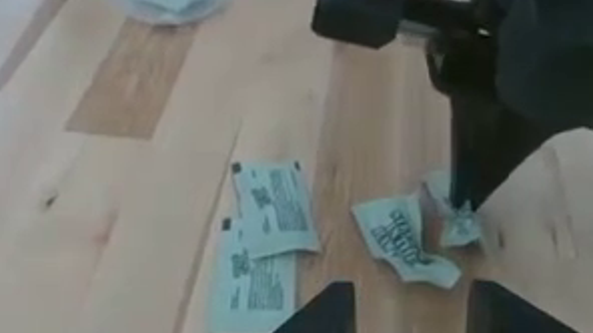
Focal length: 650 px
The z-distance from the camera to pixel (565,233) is 12 inches.
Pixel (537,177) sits 13 inches from the camera.
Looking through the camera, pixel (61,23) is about 17 inches away.
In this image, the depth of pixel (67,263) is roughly 11 inches.
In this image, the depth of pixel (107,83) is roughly 15 inches.
